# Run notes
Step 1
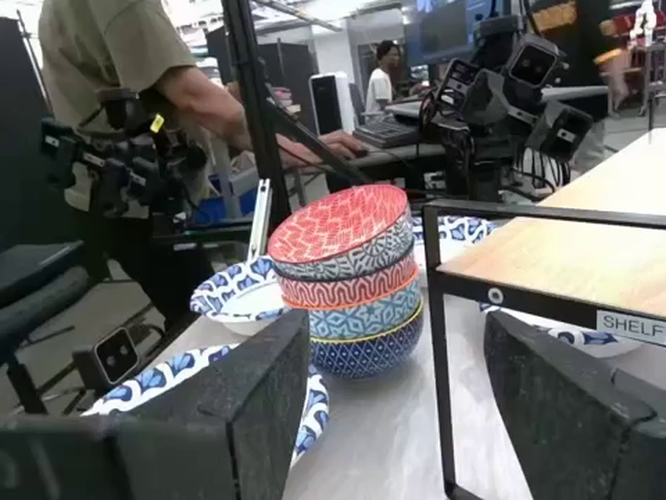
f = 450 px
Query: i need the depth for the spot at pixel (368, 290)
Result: 0.356 metres.
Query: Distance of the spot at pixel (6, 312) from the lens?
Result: 0.771 metres.
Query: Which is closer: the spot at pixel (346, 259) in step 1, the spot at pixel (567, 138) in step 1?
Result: The spot at pixel (346, 259) in step 1.
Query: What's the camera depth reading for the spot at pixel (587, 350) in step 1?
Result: 0.355 metres.
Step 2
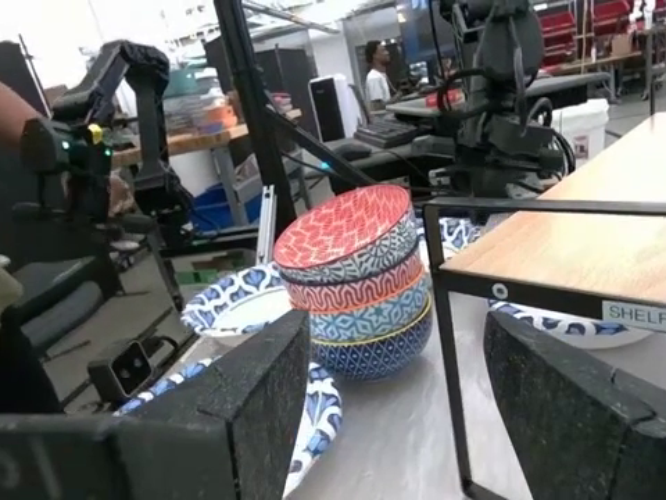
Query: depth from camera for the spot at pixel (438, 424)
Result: 0.327 metres.
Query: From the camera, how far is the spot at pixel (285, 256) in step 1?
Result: 0.387 metres.
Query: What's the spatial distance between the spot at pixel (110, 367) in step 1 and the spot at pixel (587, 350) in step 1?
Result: 0.428 metres.
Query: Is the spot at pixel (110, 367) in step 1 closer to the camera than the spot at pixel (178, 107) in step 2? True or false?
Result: True.
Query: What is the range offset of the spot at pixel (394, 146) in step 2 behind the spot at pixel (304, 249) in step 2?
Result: 0.923 metres.
